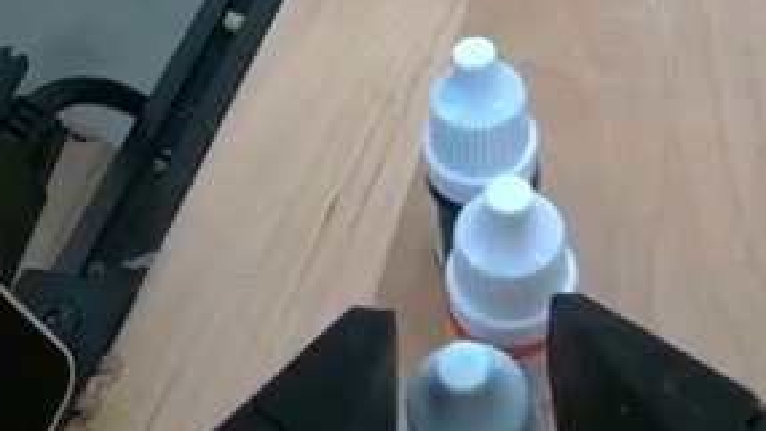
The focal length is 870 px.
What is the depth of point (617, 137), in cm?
17.0
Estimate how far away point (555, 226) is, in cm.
11.2
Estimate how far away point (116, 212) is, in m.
0.175
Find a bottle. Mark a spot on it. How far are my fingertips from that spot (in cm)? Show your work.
Where the fingertips would meet: pixel (474, 327), depth ≈ 10.9 cm
Bottle: pixel (483, 137), depth ≈ 12.4 cm
Ahead = object depth − fingertip depth = 12.4 − 10.9 = 1.5 cm
Right of the fingertips ≈ 0.3 cm
Down from the fingertips ≈ -2.4 cm
Total distance = √(ahead² + right² + down²) = √(1.5² + 0.3² + (-2.4)²) = 2.8 cm
